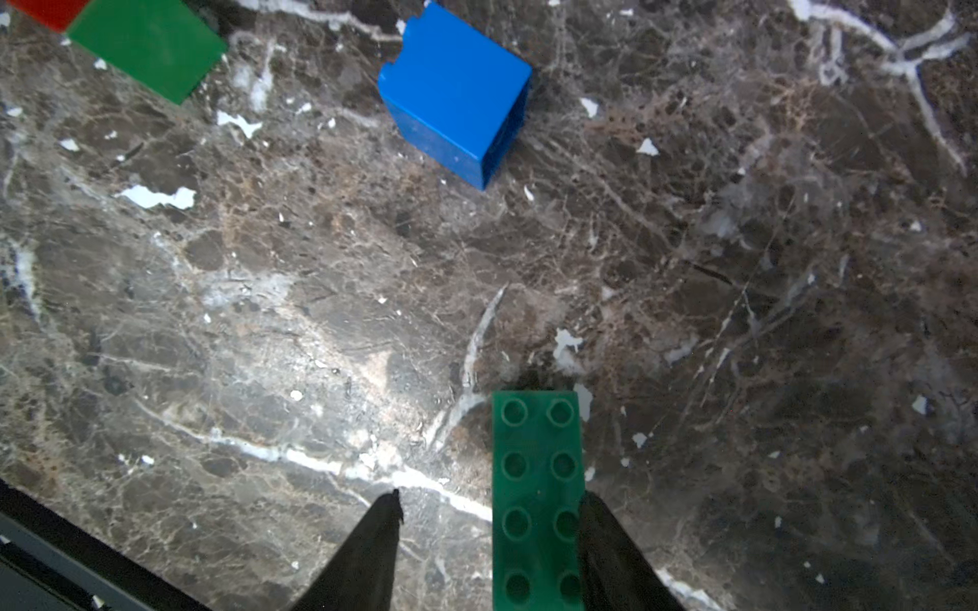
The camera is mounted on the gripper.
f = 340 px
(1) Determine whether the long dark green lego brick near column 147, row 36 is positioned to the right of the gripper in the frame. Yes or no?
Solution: no
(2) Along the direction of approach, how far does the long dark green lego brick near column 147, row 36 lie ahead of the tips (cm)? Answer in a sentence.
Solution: Depth-wise, along the approach, the long dark green lego brick near column 147, row 36 lies in front of the fingers by 8 cm.
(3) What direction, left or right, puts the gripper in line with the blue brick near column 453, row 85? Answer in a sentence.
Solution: The blue brick near column 453, row 85 lies to the gripper's left.
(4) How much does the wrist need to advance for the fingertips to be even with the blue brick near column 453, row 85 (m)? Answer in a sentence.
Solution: Moving straight along its axis, the tool tip reaches the level of the blue brick near column 453, row 85 after 0.06 m.
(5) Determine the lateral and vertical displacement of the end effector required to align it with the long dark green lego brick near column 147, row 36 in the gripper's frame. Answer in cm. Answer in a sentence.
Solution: Move the gripper 12 cm to the left and 11 cm up.
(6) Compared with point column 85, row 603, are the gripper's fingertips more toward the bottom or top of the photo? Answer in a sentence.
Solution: The gripper's fingertips are nearer the top of the photo than point column 85, row 603.
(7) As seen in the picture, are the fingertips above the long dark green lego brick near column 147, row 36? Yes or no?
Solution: No.
